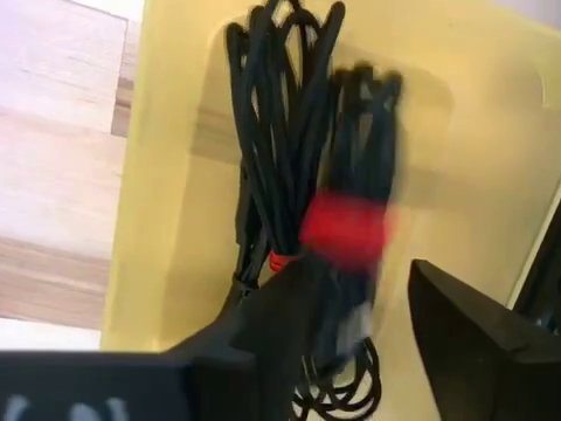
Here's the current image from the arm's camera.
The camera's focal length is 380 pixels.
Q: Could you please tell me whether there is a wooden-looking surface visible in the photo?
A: Yes, there is.
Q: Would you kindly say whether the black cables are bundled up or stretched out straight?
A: Bundled up
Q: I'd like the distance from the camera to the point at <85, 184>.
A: The distance from the camera to the point at <85, 184> is 16.5 cm.
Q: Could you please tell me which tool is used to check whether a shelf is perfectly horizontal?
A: A spirit level
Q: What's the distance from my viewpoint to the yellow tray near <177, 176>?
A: The estimated depth of the yellow tray near <177, 176> from the camera is 16.7 cm.
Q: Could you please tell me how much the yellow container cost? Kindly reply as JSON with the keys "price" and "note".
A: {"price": null, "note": "The photo can't show what the container cost."}
